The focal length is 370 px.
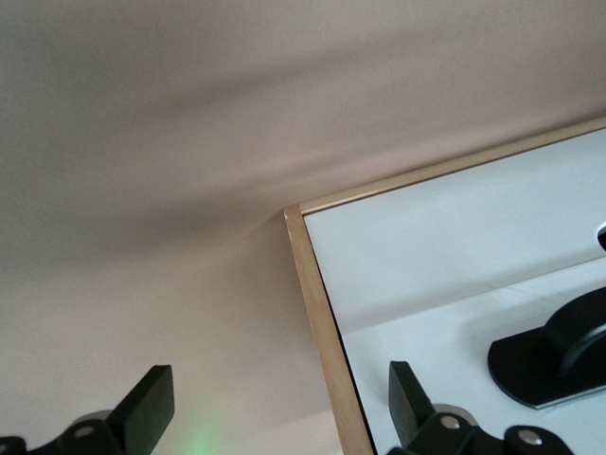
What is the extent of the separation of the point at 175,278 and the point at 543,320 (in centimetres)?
24.5

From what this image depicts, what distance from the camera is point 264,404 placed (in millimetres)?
441

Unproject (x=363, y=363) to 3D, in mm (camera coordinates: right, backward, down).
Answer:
(27, -172, 62)

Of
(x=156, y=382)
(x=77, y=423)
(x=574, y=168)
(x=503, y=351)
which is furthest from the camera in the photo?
(x=574, y=168)

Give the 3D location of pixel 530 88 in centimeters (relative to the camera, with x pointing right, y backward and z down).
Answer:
(15.2, -24.7, -9.7)

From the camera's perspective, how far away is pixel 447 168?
0.880 feet

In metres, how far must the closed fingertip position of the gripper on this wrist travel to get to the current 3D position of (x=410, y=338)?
0.064

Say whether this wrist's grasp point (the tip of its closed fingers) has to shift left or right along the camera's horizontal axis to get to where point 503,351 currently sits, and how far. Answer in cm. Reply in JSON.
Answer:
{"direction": "right", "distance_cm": 10.0}

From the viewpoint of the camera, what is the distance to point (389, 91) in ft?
0.749

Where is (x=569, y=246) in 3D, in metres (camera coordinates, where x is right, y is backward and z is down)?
(0.145, -0.200, 0.008)

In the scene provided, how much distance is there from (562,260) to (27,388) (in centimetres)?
43.6

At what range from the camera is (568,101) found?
0.260 metres

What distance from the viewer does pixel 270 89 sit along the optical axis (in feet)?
0.699

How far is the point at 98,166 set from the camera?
0.221 m

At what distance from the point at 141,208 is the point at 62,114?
2.77 inches

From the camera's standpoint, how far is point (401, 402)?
0.128 m

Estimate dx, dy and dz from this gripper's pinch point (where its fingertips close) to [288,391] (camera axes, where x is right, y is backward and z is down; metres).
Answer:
(-0.011, -0.270, 0.128)

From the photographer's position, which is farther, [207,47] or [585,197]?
[585,197]

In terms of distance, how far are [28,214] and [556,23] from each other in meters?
0.349

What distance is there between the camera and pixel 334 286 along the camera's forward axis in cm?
20.9

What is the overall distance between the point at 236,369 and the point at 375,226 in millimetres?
236

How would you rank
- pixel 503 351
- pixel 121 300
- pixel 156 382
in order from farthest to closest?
pixel 121 300 > pixel 503 351 > pixel 156 382

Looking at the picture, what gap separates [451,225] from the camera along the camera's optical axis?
0.750 feet

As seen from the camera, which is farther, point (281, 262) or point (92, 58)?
point (281, 262)

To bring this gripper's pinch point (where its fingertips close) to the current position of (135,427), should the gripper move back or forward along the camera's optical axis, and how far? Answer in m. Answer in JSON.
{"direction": "back", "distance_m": 0.046}

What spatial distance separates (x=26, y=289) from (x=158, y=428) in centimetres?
20.2

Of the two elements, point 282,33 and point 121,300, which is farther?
point 121,300
